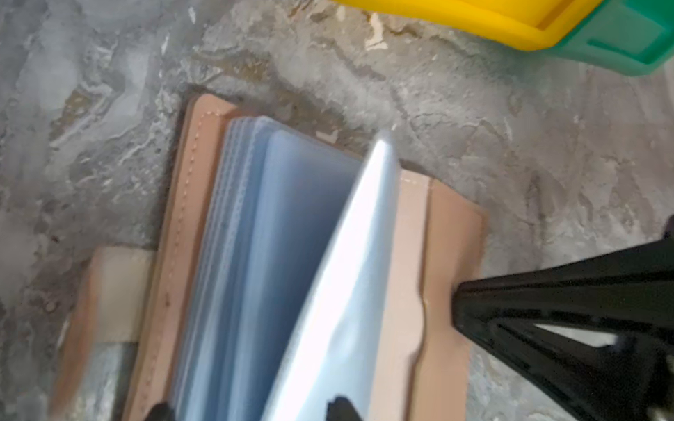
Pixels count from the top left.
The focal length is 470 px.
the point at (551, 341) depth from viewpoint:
200 mm
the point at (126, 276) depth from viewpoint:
114 mm
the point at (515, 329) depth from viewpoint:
203 mm
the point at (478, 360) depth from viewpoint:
242 mm
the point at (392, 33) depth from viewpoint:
181 mm
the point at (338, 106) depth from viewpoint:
163 mm
